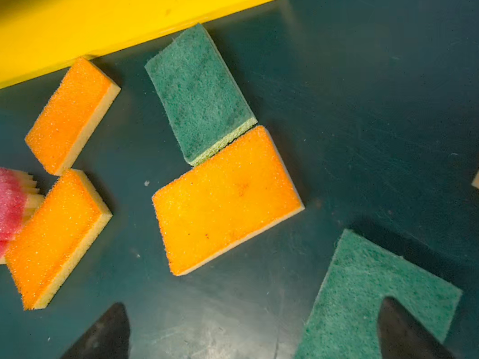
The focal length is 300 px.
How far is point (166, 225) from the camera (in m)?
0.256
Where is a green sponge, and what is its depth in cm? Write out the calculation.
Location: (209, 114)
Edge pixels: (165, 112), (231, 75)
Size in the image = sqrt((231 - 165)^2 + (112 - 75)^2) = 76 px
Actual size ≈ 7.0 cm
Distance = focal length * actual size / size in the image = 300 * 7.0 / 76 = 27.6 cm
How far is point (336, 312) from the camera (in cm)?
19.4
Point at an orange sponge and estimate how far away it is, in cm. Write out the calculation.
Location: (233, 197)
Edge pixels: (161, 233), (283, 165)
Size in the image = sqrt((283 - 161)^2 + (233 - 165)^2) = 140 px
Actual size ≈ 11.6 cm
Distance = focal length * actual size / size in the image = 300 * 11.6 / 140 = 24.9 cm
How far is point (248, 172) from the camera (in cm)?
23.9
